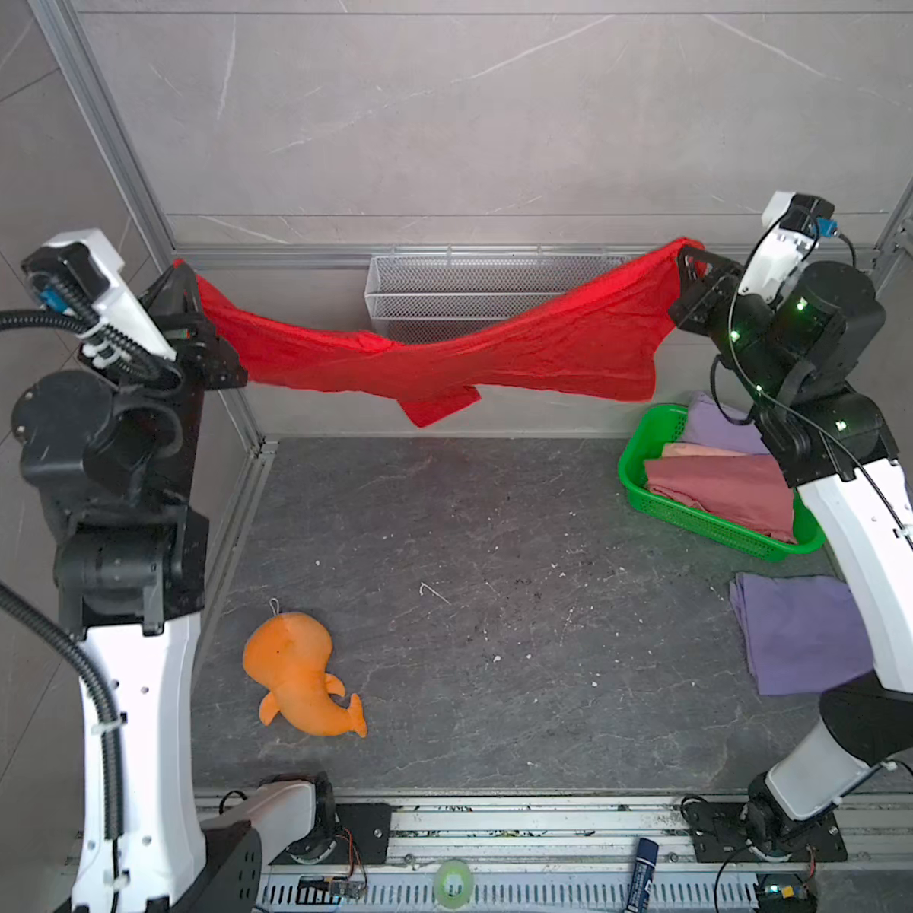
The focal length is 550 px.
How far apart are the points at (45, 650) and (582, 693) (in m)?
0.71
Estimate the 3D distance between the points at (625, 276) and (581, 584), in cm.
57.2
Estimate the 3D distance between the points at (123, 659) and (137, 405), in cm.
16.4
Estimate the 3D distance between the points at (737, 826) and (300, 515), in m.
0.90
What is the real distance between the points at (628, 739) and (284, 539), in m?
0.71
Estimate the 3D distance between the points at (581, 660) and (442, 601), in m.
0.26
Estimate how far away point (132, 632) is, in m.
0.36
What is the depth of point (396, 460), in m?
1.19
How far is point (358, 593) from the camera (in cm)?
98.8
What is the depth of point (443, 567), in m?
1.02
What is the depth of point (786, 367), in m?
0.48
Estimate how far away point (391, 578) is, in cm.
101.2
